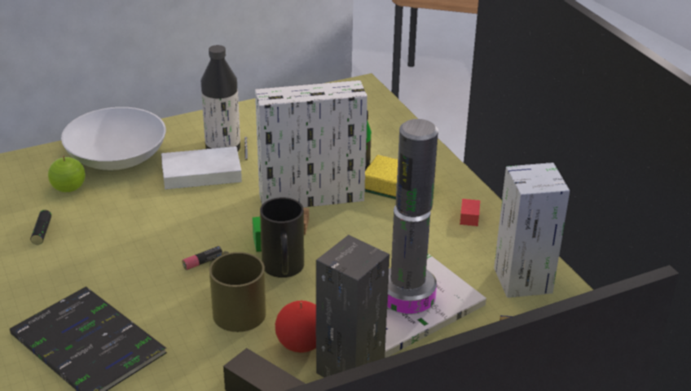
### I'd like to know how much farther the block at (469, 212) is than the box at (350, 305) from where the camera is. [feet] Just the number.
1.3

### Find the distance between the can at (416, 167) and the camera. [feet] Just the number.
4.8

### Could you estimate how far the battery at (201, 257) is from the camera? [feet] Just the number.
5.5

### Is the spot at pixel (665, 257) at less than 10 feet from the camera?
yes

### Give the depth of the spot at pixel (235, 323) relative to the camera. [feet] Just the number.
5.1

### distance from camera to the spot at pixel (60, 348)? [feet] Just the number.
5.0

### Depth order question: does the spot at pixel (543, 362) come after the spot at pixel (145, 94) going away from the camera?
no

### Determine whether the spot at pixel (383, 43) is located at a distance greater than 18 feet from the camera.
no

